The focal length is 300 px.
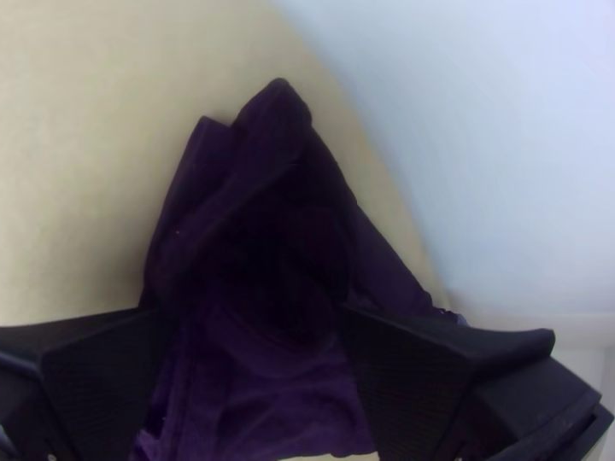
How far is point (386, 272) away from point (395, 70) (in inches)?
9.72

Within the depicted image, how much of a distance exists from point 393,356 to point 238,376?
7.8 centimetres

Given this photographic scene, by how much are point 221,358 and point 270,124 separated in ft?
0.355

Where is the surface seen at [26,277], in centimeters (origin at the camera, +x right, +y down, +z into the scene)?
(-9.9, 1.7, 6.8)

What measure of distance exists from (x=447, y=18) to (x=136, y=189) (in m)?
0.344

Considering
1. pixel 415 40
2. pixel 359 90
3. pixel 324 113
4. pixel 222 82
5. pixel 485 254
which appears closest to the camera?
pixel 222 82

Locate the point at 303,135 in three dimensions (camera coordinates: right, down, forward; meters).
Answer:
(-0.001, -0.046, 0.137)

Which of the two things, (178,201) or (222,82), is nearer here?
(178,201)

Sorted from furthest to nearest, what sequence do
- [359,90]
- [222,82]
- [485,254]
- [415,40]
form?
[485,254] → [359,90] → [415,40] → [222,82]

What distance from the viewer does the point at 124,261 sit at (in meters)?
0.102

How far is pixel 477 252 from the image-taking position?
0.651m

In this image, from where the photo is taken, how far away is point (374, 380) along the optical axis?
0.273 feet

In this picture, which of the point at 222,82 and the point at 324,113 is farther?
the point at 324,113

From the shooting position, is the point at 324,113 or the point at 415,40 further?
the point at 415,40

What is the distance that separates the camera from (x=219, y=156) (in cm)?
12.1

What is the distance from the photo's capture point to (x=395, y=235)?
13.40 inches

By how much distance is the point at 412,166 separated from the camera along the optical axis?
0.473 metres

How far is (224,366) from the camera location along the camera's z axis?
0.116m

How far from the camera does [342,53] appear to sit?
320 mm

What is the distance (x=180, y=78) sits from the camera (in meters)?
0.122

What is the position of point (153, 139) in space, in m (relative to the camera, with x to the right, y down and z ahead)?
(-0.066, -0.041, 0.112)

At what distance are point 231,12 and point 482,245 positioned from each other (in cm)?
68.4

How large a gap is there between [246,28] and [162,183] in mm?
124
